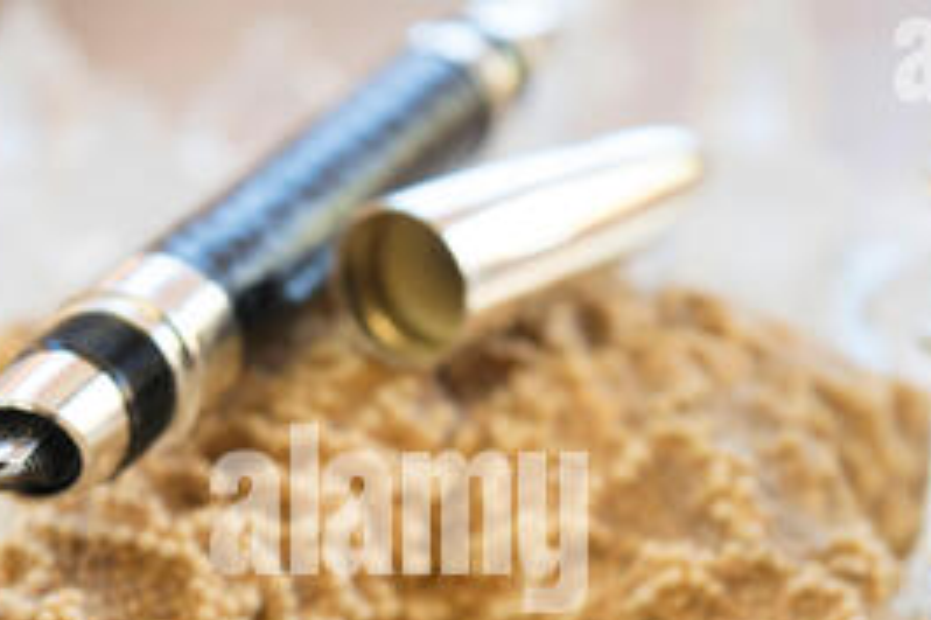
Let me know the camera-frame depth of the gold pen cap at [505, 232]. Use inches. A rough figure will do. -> 15
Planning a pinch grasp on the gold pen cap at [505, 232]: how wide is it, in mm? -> 14
